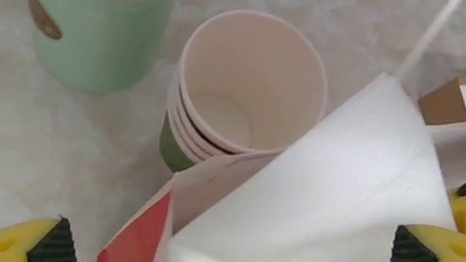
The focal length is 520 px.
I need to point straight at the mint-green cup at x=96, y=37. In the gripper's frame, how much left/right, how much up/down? left by 3.5 inches; down by 2.6 inches
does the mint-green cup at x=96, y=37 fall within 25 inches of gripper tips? yes
